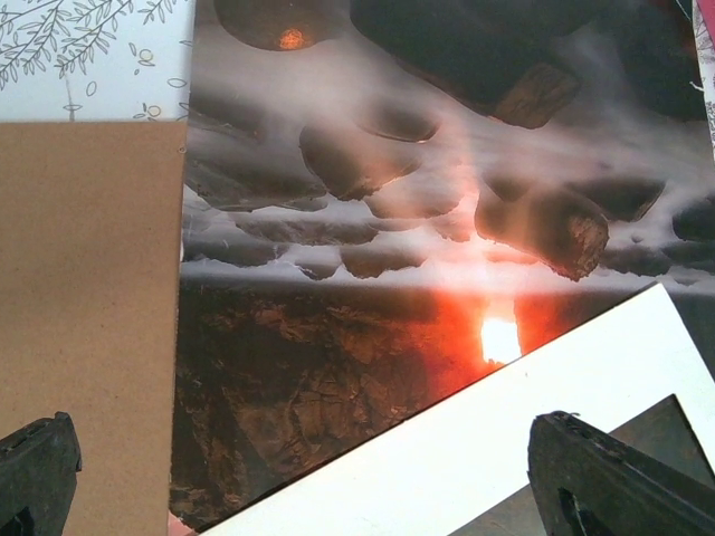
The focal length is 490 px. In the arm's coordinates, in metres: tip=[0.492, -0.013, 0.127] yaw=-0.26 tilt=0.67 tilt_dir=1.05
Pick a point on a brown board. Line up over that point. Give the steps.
Brown board: at (37, 285)
Going straight down, the gripper lands at: (248, 404)
Offset right in the picture ≈ -0.086 m
Offset up in the picture ≈ 0.048 m
Picture right, in the arm's axes = (cos(yaw), sin(yaw)) = (cos(-0.26), sin(-0.26)) = (0.966, -0.257)
Picture up, in the arm's axes = (-sin(yaw), cos(yaw)) = (0.257, 0.966)
Move = offset right * picture right + offset up * picture up = -0.086 * (0.966, -0.257) + 0.048 * (0.257, 0.966) = (-0.071, 0.068) m
Goal = tip + move = (0.492, -0.013) + (-0.071, 0.068) = (0.421, 0.055) m
Distance to move = sqrt((-0.071)^2 + 0.068^2) = 0.098 m
Lined up already (within 0.02 m)? 0.098 >= 0.02, so no
